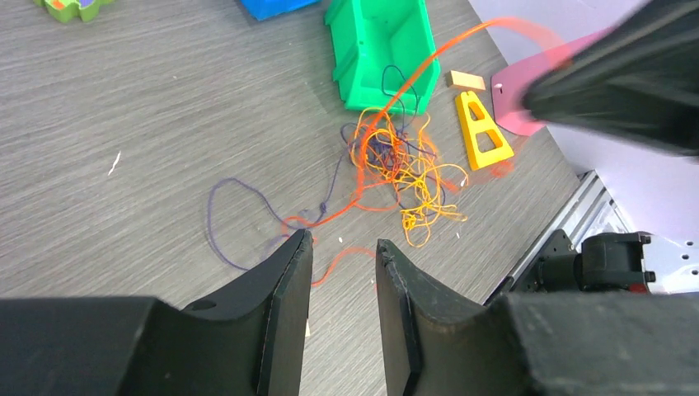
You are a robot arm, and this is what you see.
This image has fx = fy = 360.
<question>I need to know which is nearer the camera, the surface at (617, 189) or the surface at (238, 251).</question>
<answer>The surface at (238, 251)</answer>
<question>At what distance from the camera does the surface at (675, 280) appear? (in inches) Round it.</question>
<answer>16 inches</answer>
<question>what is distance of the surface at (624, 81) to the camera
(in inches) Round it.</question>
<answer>6 inches</answer>
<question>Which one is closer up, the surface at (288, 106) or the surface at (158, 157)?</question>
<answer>The surface at (158, 157)</answer>
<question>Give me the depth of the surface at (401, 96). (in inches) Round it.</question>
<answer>19 inches</answer>
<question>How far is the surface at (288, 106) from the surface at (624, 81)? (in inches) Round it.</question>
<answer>14 inches</answer>
